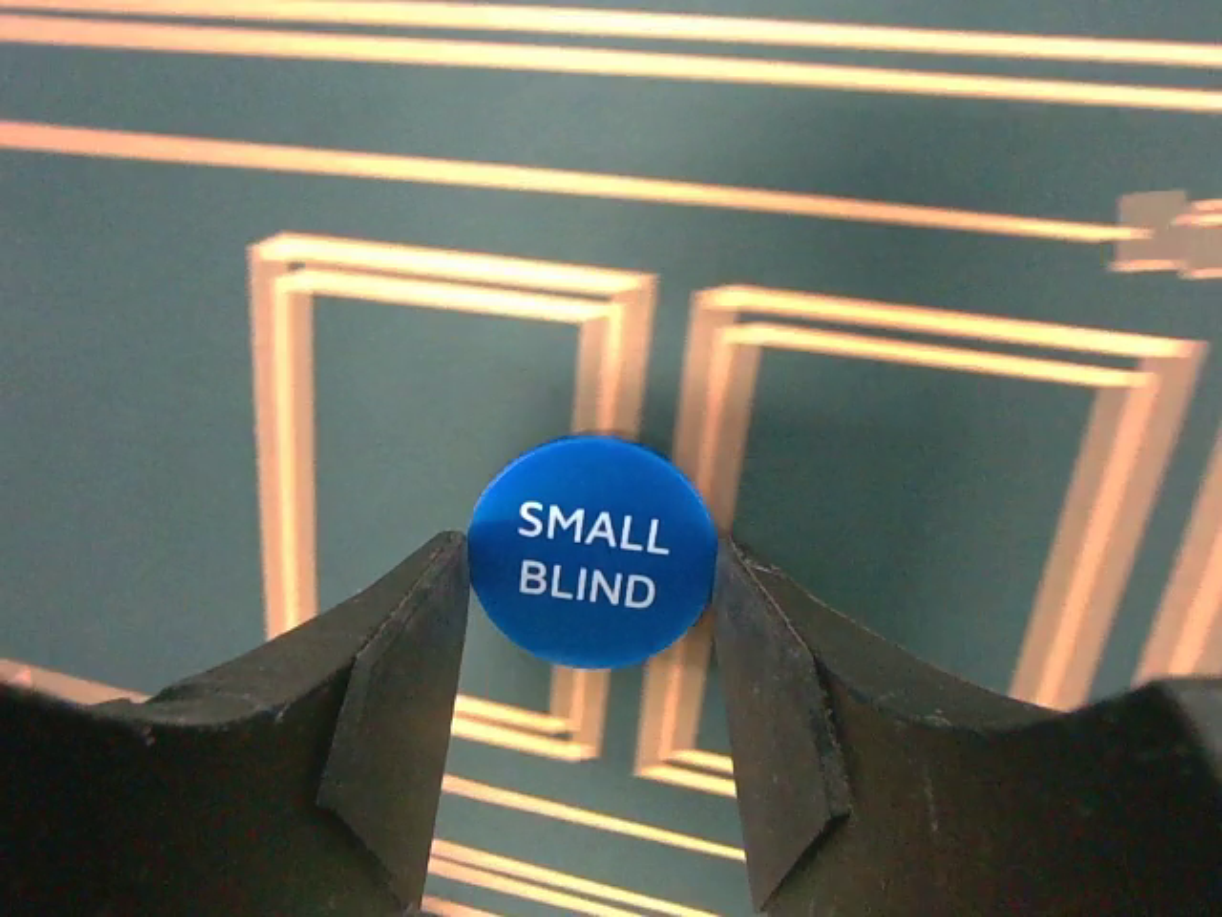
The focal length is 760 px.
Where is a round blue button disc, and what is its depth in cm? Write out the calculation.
Pixel: (592, 539)
Edge pixels: (592, 436), (592, 667)
Apparent size = 667 - 436 = 231 px
Real size ≈ 4.6 cm
Distance = focal length · real size / apparent size = 760 · 4.6 / 231 = 15.1 cm
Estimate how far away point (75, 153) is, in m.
0.156
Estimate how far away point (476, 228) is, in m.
0.142
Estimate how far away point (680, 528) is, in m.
0.140
